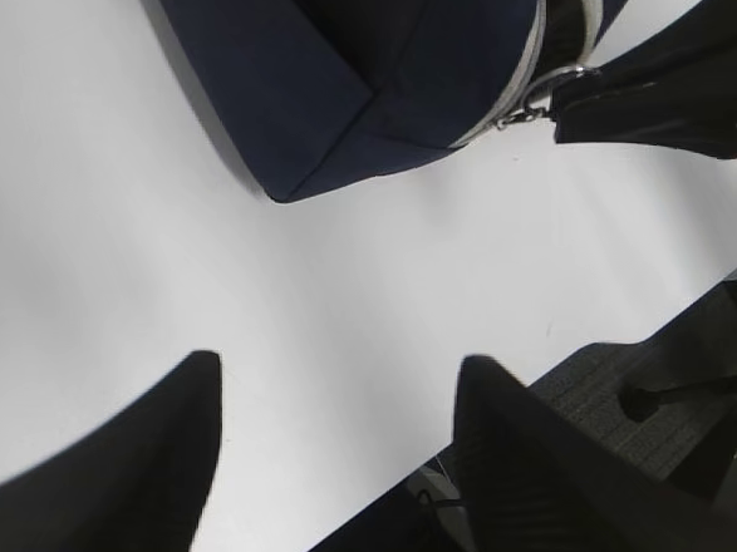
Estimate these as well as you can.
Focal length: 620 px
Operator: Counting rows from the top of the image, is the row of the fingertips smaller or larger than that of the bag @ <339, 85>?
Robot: larger
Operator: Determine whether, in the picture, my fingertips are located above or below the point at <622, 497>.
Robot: above
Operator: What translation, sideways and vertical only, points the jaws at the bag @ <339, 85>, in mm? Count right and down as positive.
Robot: [-1, -51]
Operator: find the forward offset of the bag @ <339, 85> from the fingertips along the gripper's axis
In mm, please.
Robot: 159
